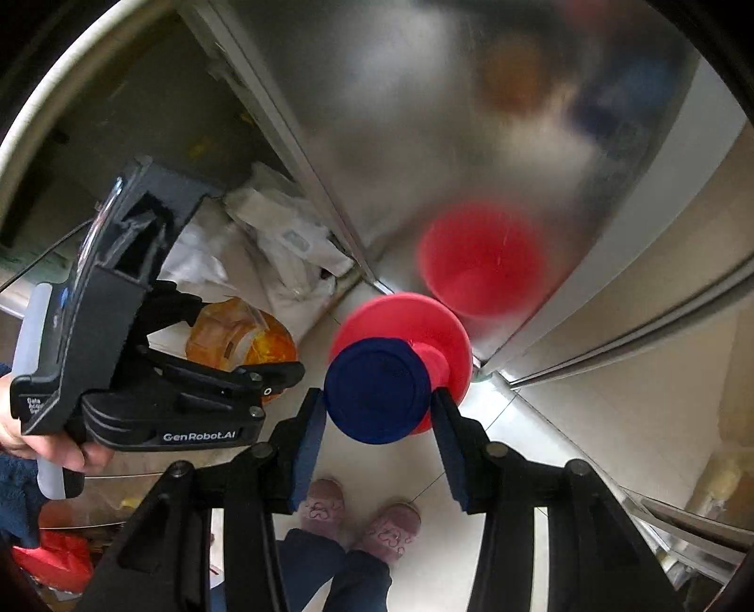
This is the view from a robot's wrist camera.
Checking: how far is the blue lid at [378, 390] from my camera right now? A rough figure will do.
0.12 meters
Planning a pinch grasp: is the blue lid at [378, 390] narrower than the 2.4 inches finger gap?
yes
